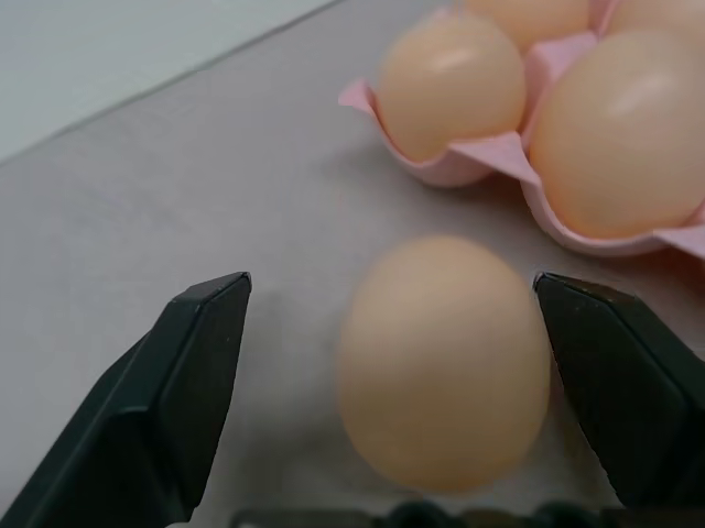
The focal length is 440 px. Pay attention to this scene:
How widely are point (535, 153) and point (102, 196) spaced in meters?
0.13

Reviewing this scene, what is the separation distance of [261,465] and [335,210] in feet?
0.23

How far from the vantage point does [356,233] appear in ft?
0.40

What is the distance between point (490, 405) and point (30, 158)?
168mm

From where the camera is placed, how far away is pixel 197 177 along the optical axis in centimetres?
13.9

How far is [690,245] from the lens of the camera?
8.1 cm

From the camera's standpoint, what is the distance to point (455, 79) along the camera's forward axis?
9.7cm

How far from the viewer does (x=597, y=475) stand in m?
0.08

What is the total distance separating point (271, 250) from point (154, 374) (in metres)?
0.06

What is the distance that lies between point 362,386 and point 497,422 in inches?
0.92

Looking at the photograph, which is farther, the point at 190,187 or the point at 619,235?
the point at 190,187

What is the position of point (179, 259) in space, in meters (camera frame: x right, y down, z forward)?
(-0.048, -0.002, 0.120)

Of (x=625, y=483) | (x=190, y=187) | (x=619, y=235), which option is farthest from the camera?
(x=190, y=187)

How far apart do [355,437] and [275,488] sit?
0.02 m

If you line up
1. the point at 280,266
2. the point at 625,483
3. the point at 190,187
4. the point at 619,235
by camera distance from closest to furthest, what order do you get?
the point at 625,483
the point at 619,235
the point at 280,266
the point at 190,187

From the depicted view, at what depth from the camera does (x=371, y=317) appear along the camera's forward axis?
0.08 metres

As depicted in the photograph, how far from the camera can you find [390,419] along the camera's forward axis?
0.240 ft

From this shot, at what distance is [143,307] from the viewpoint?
11.3 cm

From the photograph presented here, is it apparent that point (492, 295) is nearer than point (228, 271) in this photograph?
Yes

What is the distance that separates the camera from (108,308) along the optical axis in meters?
0.11

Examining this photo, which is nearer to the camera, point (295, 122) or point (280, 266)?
point (280, 266)

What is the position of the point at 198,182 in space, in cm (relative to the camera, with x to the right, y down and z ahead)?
(-4.9, -2.7, 13.8)

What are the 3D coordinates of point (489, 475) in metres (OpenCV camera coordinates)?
(0.024, 0.036, 0.074)
